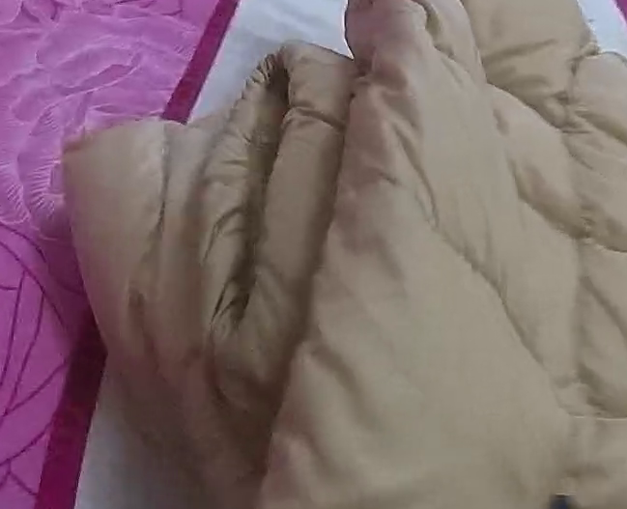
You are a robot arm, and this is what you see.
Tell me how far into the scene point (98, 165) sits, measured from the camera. Its depth is about 12.9 centimetres.
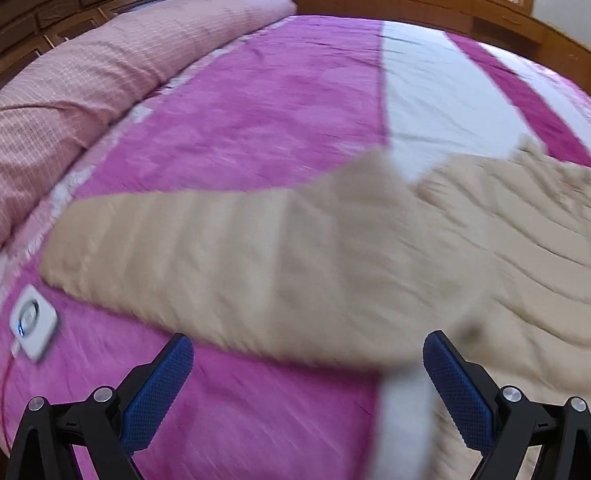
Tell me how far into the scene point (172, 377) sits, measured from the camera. Its depth is about 8.4 centimetres.
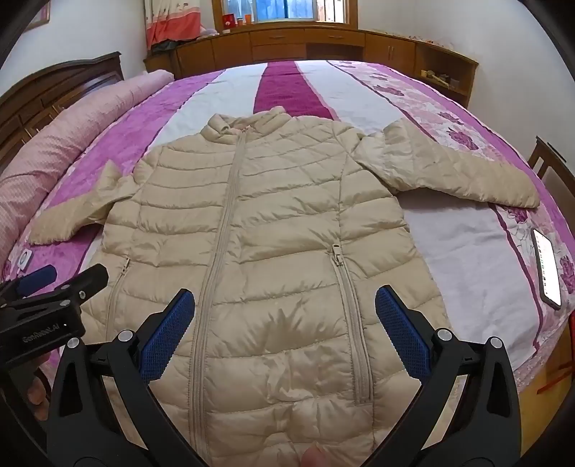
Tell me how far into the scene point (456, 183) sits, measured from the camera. Its depth is about 24.3 centimetres.
